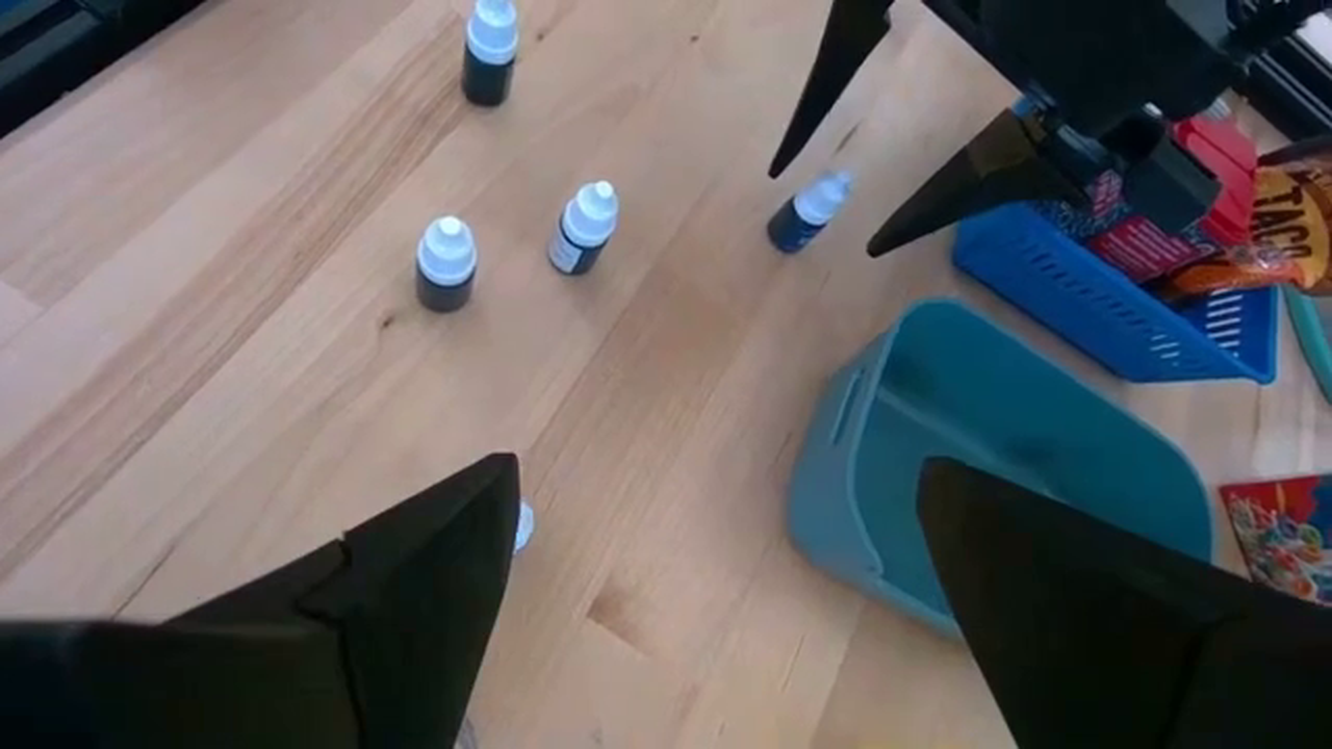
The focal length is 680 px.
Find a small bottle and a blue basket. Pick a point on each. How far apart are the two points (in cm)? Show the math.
Small bottle: at (798, 221), depth ~ 28.2 cm
Blue basket: at (1158, 344), depth ~ 30.9 cm
Offset across the image ~ 17.9 cm
Depth offset = 30.9 - 28.2 = 2.7 cm
Total distance = sqrt(offset across the image**2 + depth offset**2) = sqrt(17.9**2 + 2.7**2) = 18.1 cm
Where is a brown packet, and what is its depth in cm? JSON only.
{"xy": [1283, 256], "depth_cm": 30.5}
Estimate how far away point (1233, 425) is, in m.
0.37
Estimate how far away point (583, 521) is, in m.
0.23
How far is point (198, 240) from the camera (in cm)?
21.9
